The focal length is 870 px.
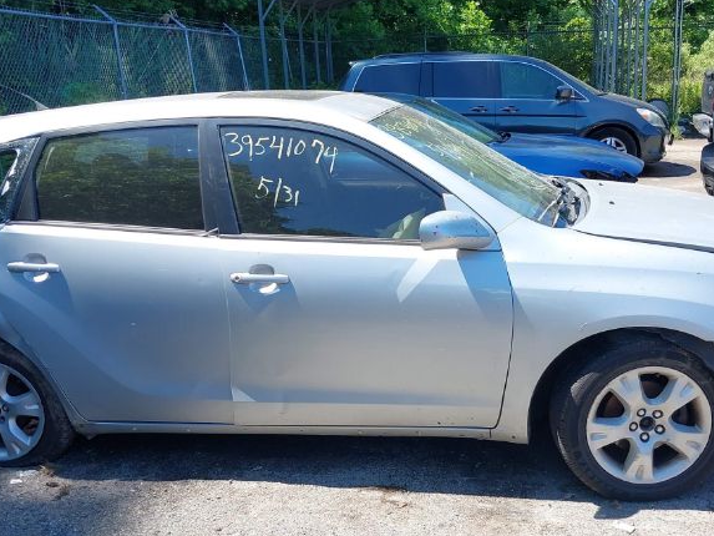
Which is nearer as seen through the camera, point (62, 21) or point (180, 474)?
point (180, 474)

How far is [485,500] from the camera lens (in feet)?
12.0

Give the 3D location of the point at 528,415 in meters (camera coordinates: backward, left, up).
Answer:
(-3.55, -0.71, -0.61)

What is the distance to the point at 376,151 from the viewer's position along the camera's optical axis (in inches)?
144

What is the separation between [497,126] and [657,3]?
551 inches

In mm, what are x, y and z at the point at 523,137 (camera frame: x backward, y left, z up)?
(-8473, -1633, 1272)

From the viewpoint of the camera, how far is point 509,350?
3453 millimetres

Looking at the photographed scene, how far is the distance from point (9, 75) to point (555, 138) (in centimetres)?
648

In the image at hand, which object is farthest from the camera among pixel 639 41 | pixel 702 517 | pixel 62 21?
pixel 639 41

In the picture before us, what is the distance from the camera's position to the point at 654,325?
334 cm

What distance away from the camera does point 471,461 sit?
13.1ft

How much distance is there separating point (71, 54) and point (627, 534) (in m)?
10.1

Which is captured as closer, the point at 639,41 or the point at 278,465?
the point at 278,465

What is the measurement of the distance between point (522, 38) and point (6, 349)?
64.4 ft

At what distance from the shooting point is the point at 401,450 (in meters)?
4.16

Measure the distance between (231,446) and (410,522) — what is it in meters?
1.15

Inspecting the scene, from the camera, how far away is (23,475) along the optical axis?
408 centimetres

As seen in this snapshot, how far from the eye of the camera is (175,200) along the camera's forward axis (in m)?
3.84

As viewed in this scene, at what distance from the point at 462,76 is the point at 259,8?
255 inches

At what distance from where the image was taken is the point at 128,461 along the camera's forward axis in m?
4.20

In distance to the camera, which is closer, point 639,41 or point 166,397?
point 166,397

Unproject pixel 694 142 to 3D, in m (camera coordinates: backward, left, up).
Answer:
(-16.07, -6.29, 2.33)

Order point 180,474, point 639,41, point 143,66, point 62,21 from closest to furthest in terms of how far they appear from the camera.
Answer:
point 180,474 → point 62,21 → point 143,66 → point 639,41
